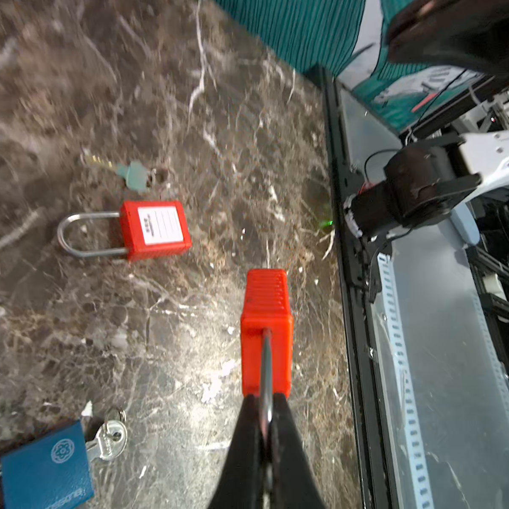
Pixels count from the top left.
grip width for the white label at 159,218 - 2.8 centimeters
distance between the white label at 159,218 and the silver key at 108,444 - 14.0 centimeters
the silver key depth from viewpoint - 17.0 centimeters
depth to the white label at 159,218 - 22.0 centimeters
